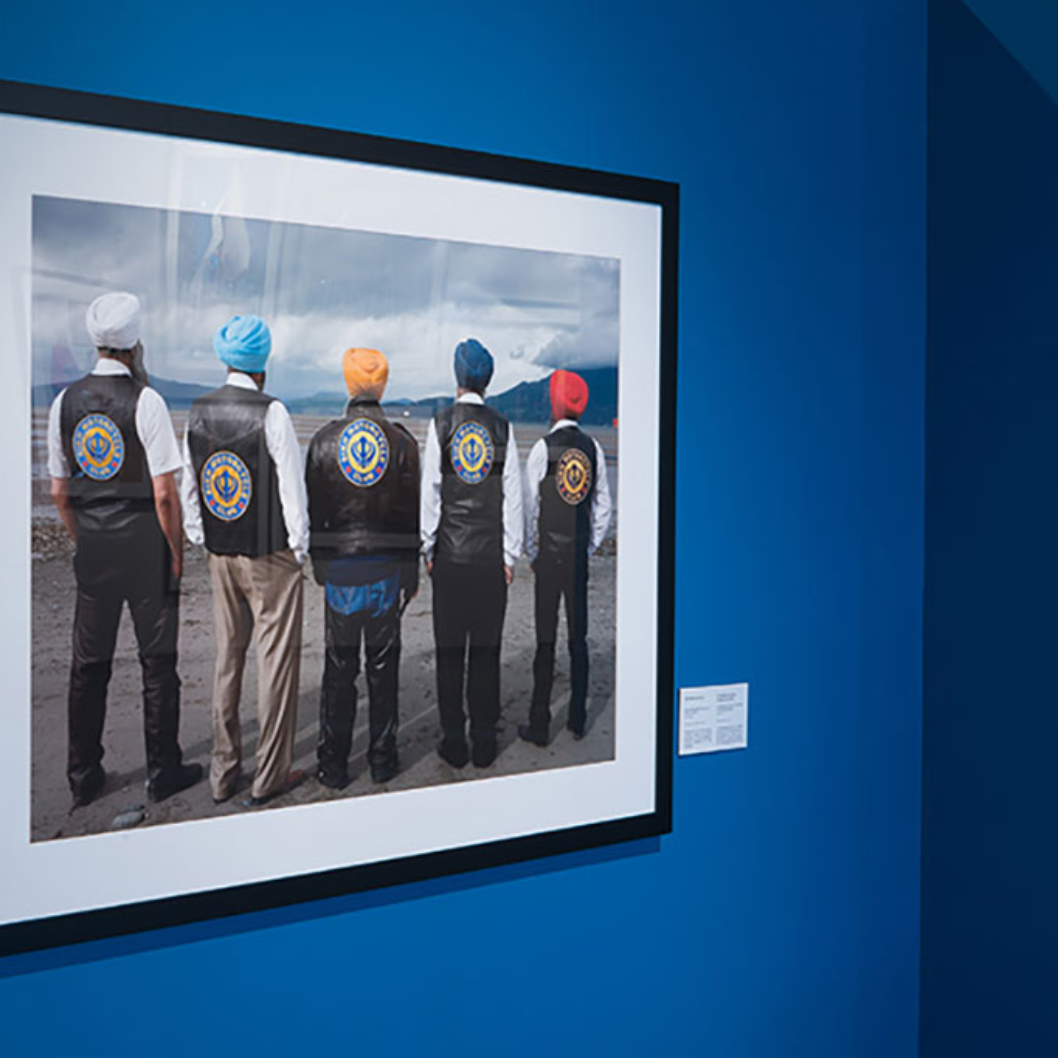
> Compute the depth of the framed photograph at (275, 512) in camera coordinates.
roughly 6.5 feet
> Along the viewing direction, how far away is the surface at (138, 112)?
roughly 6.1 feet
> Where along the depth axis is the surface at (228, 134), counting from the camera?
roughly 6.3 feet
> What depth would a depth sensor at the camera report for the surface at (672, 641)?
roughly 7.6 feet
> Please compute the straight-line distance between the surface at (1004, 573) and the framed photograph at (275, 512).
roughly 4.2 feet
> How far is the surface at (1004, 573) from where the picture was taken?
roughly 8.2 feet
